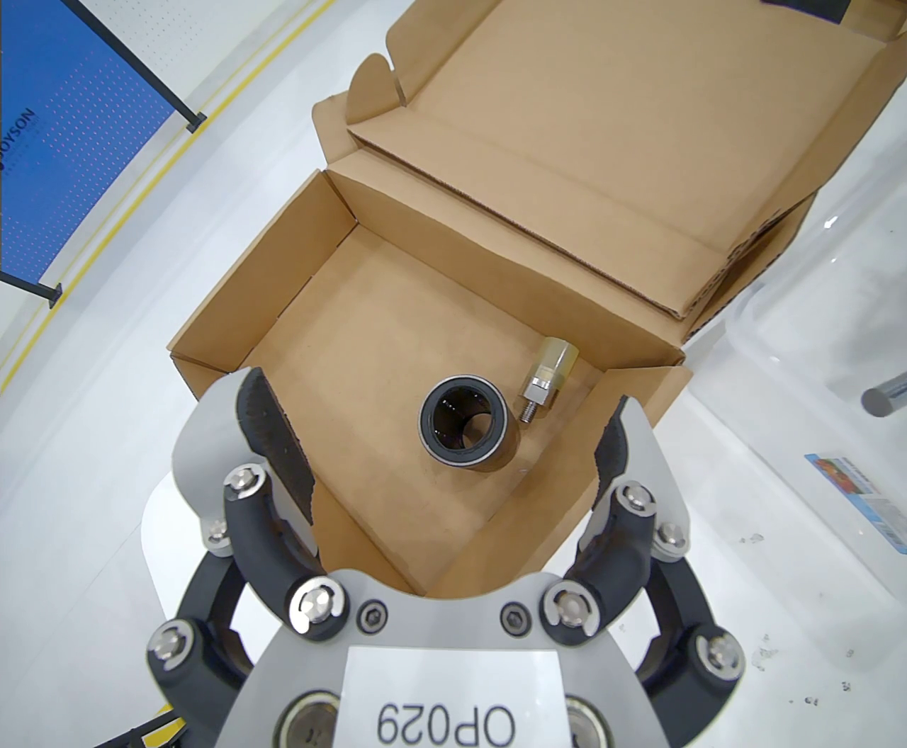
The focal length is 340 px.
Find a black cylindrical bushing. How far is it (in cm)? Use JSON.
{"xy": [463, 424], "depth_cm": 24.0}
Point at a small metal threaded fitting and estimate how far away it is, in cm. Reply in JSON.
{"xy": [545, 379], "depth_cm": 22.3}
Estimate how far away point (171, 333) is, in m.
1.406
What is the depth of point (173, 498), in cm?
31.7
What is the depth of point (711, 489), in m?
0.197
